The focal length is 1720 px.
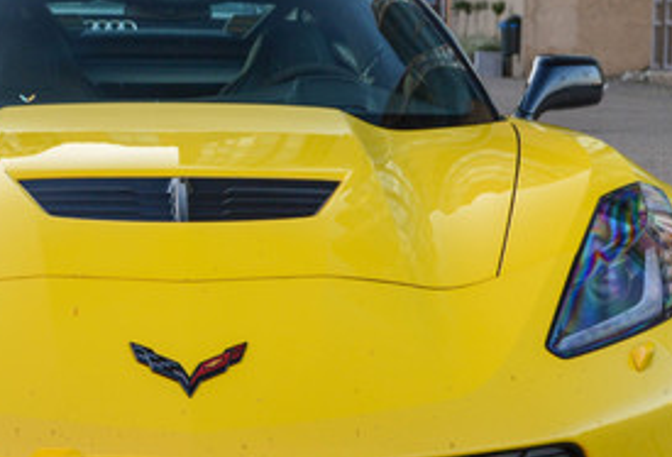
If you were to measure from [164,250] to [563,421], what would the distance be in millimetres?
764

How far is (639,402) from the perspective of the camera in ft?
9.94

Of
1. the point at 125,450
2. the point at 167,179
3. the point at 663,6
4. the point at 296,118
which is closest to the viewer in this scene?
the point at 125,450

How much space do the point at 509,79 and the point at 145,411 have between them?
36.1 metres

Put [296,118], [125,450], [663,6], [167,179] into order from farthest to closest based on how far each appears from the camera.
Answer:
[663,6] > [296,118] > [167,179] > [125,450]

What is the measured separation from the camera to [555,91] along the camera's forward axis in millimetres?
4740

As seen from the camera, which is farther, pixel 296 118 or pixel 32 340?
pixel 296 118

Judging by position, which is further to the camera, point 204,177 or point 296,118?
point 296,118

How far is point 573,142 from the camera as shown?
4057mm

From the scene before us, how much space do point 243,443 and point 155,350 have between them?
24 cm

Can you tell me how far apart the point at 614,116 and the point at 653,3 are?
14445 mm

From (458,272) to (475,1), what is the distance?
44.5 metres

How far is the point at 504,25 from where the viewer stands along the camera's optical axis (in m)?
39.0

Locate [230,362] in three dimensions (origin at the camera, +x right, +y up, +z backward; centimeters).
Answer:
(-17, -22, -286)

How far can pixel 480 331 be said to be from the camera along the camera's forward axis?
3035 millimetres

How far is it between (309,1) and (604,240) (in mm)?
1730

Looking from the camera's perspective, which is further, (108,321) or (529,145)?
(529,145)

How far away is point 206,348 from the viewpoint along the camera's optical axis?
2.87 meters

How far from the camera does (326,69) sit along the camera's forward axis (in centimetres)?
453

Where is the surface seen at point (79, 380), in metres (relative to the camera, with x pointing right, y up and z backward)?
(-0.42, -0.25, -2.81)

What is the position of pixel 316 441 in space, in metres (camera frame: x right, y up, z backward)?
(-0.03, -0.34, -2.77)

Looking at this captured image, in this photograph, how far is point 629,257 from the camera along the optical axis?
3.36 m

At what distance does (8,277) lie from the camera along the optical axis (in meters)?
3.01
